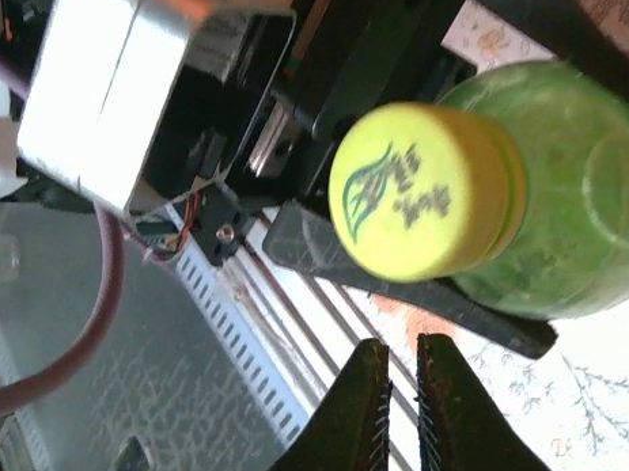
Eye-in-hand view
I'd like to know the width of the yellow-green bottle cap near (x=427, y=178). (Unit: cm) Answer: Approx. 3 centimetres
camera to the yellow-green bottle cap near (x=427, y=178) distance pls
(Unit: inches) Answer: Approx. 3 inches
